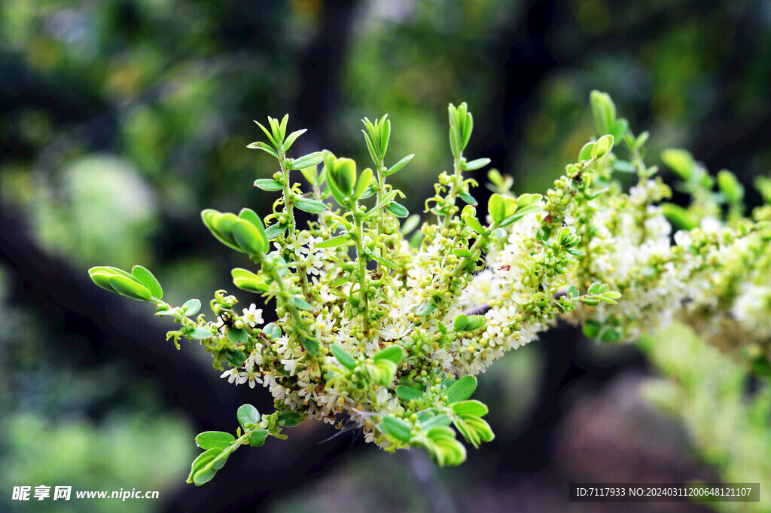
Operator: Estimate the camera's range to the green stem @ (362, 270). I need it in centimetres. Leave out the unit.
Robot: 13.6
Operator: I'd like the distance from the camera to the point at (376, 396). I need it in centimetres. Leave out the unit.
Robot: 13.6
Operator: How far does the point at (317, 398) lie from the point of view of this shot (centimetres)? Leave out the unit.
Robot: 14.3
Operator: At what distance from the camera does the leaf pair @ (127, 282) appear (centimetres)? Leave out the unit.
Robot: 13.5
Operator: In this photo, does the point at (313, 360) lie less than 7 centimeters from the point the shot was taken from? Write 1 for yes and 0 for no.
Robot: 0
Operator: how far away is the point at (436, 310) from the camera in this shot
I need it in centimetres. Leave out the unit.
Robot: 14.9
